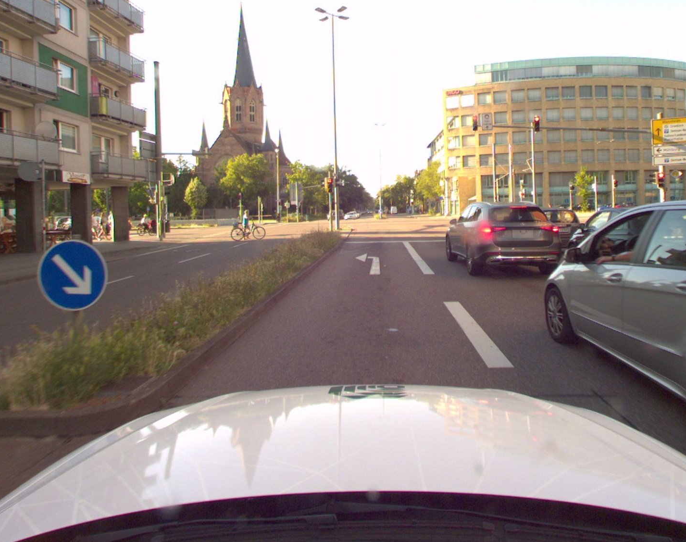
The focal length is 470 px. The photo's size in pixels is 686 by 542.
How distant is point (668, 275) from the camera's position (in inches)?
126

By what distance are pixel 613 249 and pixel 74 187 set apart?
24.6 m

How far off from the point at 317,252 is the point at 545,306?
8970 millimetres

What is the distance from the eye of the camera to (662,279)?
324 cm

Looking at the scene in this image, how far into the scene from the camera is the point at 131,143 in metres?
26.9

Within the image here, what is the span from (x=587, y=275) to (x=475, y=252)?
18.1 ft

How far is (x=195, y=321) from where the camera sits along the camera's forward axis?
5663 millimetres

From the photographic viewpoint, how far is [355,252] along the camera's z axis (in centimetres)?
1623

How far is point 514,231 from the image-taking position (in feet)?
31.1

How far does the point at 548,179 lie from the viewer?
74504mm

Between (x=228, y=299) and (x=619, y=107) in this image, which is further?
(x=619, y=107)

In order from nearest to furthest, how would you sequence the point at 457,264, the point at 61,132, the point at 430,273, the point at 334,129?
1. the point at 430,273
2. the point at 457,264
3. the point at 61,132
4. the point at 334,129

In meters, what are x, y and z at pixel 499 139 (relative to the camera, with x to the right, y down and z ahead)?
(26.83, -22.01, 76.10)

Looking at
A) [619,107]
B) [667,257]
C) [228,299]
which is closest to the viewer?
[667,257]

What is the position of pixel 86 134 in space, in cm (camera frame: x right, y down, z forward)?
(-1248, -665, 2271)

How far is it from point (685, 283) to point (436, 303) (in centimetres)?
445

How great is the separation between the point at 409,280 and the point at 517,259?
232 centimetres

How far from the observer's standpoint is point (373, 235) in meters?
24.5

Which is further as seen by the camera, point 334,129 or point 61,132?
point 334,129

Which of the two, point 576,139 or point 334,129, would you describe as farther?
point 576,139

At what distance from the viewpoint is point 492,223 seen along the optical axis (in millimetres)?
9576

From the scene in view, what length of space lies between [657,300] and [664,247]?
0.80 metres

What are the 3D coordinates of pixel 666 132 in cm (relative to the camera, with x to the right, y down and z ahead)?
(1715, -717, 2324)
